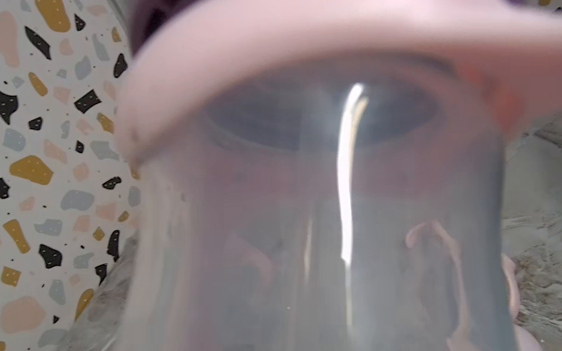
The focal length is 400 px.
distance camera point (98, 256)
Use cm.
approximately 71.3cm
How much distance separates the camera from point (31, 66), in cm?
approximately 66.4cm
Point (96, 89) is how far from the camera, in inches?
approximately 29.8in
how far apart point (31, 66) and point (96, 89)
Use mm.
approximately 110mm
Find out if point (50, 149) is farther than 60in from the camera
no
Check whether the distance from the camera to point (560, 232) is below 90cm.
yes
